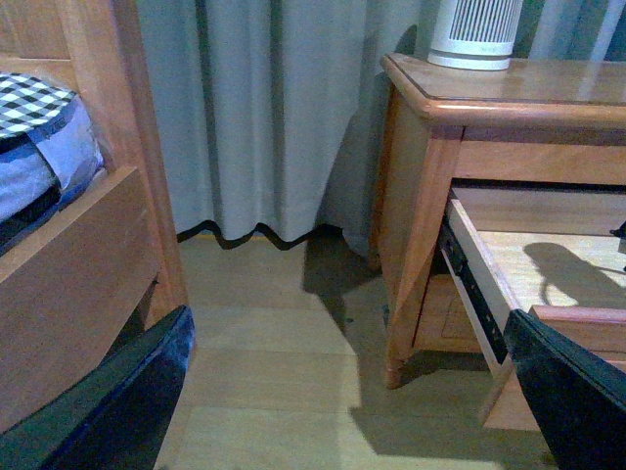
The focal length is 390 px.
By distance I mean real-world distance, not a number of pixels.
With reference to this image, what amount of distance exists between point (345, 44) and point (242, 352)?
64.2cm

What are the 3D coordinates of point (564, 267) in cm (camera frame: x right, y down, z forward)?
(26.8, 2.9, 41.1)

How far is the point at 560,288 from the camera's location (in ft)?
1.266

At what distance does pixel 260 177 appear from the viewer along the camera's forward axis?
97.4 cm

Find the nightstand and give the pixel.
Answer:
(509, 98)

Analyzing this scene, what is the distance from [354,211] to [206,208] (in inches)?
15.04

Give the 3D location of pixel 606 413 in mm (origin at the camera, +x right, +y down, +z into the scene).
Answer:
(53, 31, 70)

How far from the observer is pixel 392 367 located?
2.072ft

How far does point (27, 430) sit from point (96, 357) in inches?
15.30

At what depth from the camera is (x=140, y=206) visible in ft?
1.608

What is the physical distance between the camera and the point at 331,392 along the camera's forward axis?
2.162ft

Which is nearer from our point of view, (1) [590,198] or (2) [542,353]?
(2) [542,353]

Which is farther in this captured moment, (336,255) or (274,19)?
(336,255)

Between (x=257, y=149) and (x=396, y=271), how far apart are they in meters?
0.507

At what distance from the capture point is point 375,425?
608mm

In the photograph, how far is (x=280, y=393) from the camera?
65.4 cm

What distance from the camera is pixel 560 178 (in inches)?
18.27
